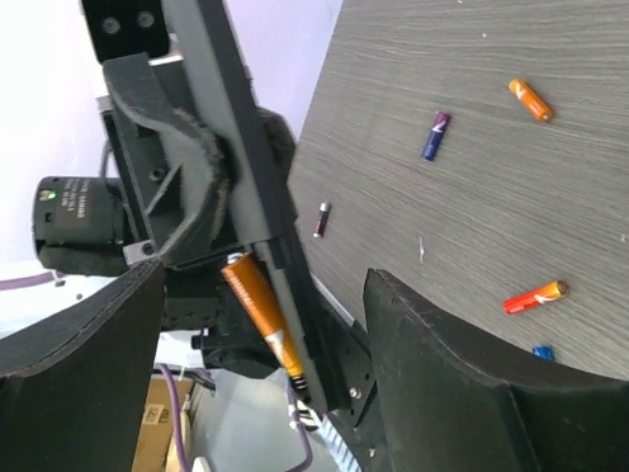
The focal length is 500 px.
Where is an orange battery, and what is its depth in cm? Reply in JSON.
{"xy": [528, 97], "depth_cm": 34.4}
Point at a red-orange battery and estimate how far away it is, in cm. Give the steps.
Position in the image: (556, 289)
Opposite edges: (504, 308), (567, 286)
Span in the image = √((567 − 504)² + (308 − 286)²) = 67 px
Real span ≈ 4.3 cm
Depth = focal length × real span / span in the image = 500 × 4.3 / 67 = 32.1 cm
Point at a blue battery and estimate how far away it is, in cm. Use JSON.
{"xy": [443, 118], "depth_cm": 42.6}
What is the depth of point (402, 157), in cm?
47.8
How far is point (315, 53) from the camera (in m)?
0.716
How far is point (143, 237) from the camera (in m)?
0.226
